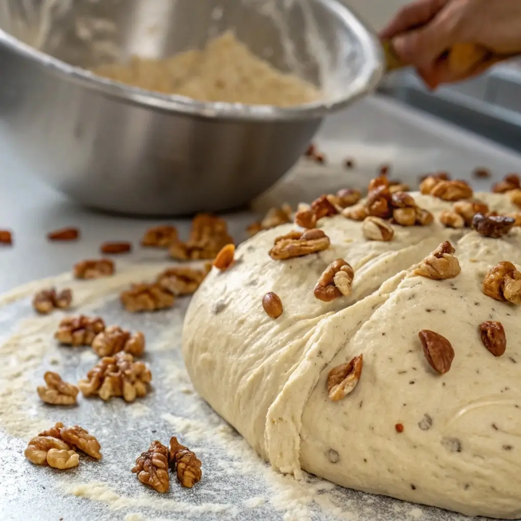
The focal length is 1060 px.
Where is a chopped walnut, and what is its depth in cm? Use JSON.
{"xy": [116, 378], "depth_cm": 45.4}
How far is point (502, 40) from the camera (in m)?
0.567
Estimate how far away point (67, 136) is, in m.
0.550
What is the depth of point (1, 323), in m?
0.494
